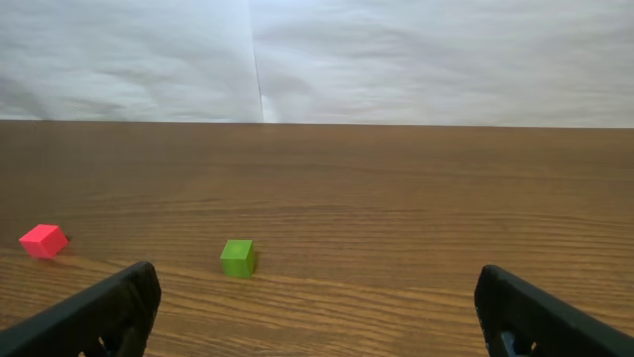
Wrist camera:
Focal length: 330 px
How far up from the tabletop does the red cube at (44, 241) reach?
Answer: around 2.6 cm
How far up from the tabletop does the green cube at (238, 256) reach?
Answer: around 2.5 cm
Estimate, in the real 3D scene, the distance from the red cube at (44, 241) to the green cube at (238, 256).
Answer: around 22.8 cm
